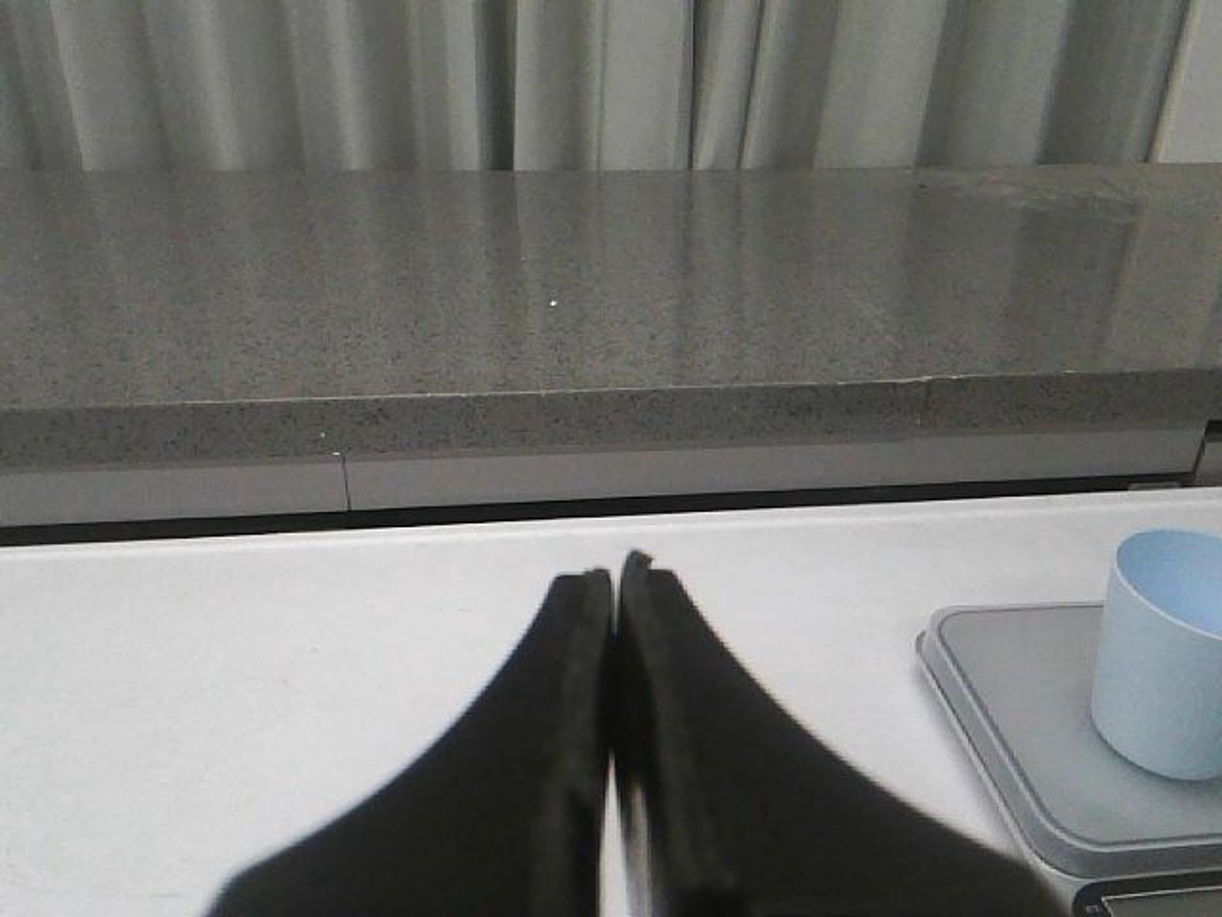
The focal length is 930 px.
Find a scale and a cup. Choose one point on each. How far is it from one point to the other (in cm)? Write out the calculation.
Scale: at (1121, 839), depth ≈ 36.7 cm
Cup: at (1156, 698), depth ≈ 38.0 cm
Difference in the image plane ≈ 5.5 cm
Depth difference = 38.0 - 36.7 = 1.3 cm
Total distance = √(difference in the image plane² + depth difference²) = √(5.5² + 1.3²) = 5.7 cm
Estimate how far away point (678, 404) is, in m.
0.59
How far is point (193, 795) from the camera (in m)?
0.42
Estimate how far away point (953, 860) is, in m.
0.06
